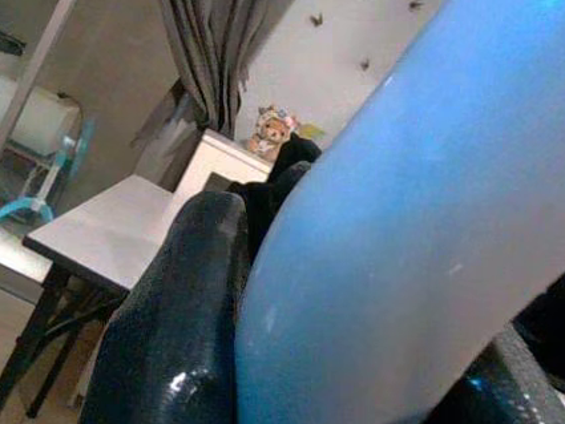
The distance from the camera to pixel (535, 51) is 6.1 cm.
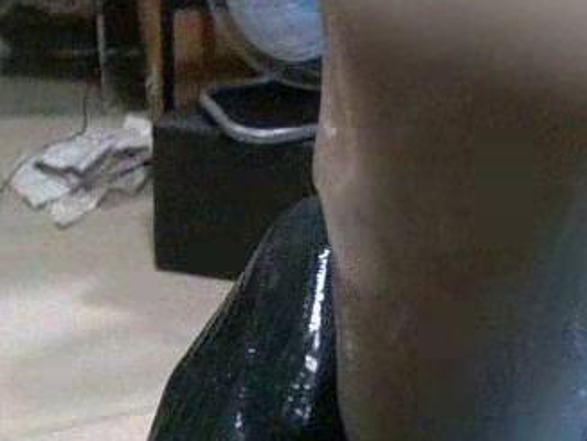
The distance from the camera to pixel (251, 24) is 104.7 cm.
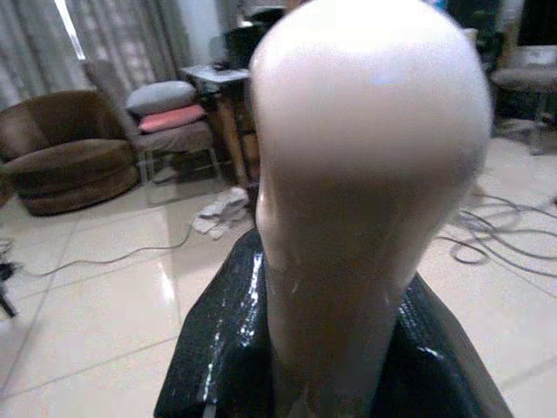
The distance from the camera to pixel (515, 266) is 107.5 cm.
